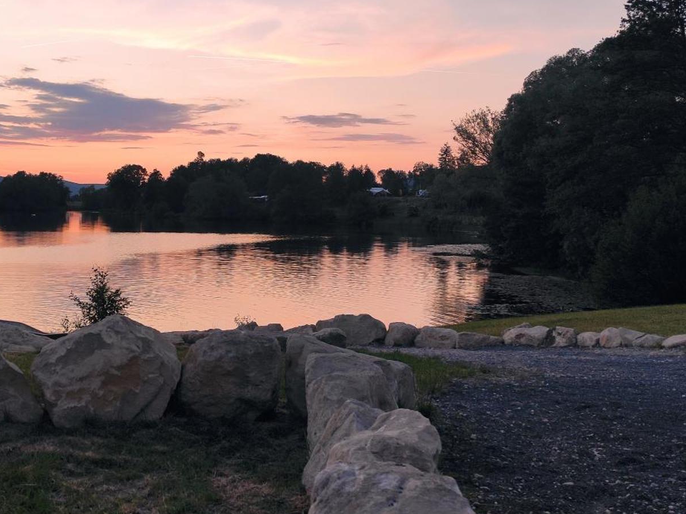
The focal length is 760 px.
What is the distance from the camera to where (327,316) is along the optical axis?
34271 millimetres

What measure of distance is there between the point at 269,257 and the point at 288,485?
5612cm

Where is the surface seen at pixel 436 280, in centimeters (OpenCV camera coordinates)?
(599, 150, 5004)

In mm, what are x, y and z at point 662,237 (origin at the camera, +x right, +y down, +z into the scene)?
(13608, -878, 33989)

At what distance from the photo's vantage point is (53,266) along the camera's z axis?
51882mm

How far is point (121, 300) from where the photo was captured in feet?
82.4

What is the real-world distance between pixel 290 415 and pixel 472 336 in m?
10.7

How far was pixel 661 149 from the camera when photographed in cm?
4148

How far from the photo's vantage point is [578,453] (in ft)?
26.8

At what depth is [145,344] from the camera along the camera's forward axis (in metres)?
8.98

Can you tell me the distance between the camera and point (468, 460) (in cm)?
789

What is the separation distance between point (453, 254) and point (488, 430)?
64488mm

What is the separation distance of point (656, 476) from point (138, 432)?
5.34 meters

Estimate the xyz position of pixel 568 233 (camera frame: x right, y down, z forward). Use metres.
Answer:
(13.43, -1.46, 46.92)

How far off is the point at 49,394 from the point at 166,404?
138 cm

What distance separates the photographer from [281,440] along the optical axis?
8.61 metres

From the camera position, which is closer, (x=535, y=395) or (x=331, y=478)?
(x=331, y=478)

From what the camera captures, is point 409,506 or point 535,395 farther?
point 535,395

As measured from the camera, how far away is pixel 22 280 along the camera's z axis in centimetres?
4388

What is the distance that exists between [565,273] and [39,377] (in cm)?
5028

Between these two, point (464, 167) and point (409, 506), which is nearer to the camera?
point (409, 506)

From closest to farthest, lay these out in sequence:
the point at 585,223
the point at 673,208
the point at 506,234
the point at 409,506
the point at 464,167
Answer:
the point at 409,506, the point at 673,208, the point at 585,223, the point at 506,234, the point at 464,167

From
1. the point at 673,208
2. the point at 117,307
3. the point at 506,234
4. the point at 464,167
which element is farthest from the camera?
the point at 464,167
